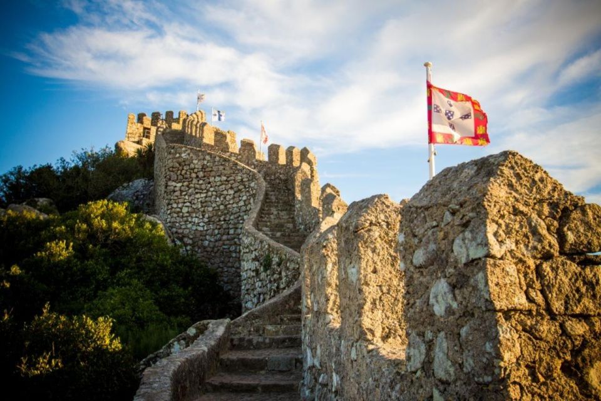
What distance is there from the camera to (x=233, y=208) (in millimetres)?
16484

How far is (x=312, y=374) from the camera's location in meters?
5.31

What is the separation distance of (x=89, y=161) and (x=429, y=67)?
19185 millimetres

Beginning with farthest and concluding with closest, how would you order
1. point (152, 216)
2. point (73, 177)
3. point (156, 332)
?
point (73, 177), point (152, 216), point (156, 332)

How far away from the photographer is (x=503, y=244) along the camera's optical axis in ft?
6.69

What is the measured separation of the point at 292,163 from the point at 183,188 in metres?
4.00

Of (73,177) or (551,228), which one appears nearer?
(551,228)

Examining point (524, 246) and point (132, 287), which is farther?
point (132, 287)

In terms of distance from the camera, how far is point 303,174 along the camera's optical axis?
1549cm

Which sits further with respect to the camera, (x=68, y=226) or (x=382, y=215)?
(x=68, y=226)

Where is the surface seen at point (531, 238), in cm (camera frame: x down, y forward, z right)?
(16, 209, 100)

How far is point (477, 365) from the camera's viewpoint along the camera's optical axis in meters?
1.96

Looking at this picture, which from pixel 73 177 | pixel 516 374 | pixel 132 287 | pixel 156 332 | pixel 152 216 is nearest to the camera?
pixel 516 374

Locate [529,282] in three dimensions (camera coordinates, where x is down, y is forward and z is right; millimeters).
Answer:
(344, 2035, 963)

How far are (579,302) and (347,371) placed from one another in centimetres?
215

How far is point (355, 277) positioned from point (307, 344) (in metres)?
2.41

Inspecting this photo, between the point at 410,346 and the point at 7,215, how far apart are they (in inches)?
583

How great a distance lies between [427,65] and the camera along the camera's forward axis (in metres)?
9.31

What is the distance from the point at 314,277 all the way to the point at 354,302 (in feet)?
5.45

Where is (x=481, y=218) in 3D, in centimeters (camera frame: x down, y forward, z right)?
(8, 206, 77)

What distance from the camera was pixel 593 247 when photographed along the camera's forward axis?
2066 mm

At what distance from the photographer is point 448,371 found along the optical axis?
7.00 feet

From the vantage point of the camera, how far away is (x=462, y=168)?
2400mm
